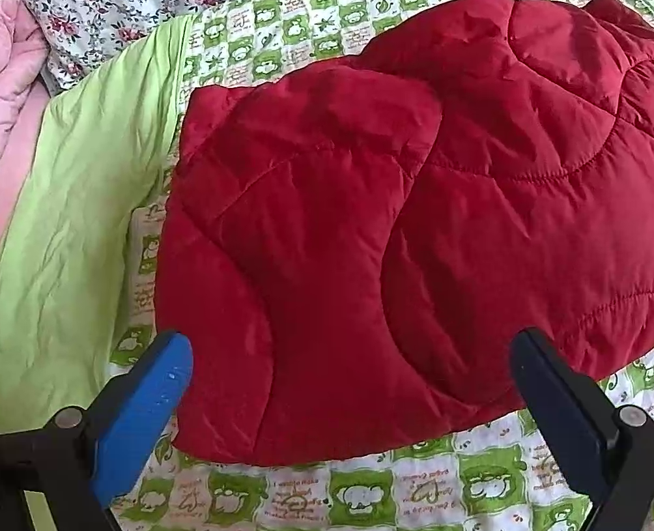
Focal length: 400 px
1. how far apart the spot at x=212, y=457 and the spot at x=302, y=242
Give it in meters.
0.144 m
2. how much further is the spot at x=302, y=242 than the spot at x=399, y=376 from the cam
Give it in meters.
0.032 m
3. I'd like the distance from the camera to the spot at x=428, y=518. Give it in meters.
0.196 m
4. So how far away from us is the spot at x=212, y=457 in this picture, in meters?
0.220 m
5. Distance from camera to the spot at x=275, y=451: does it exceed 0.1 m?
yes
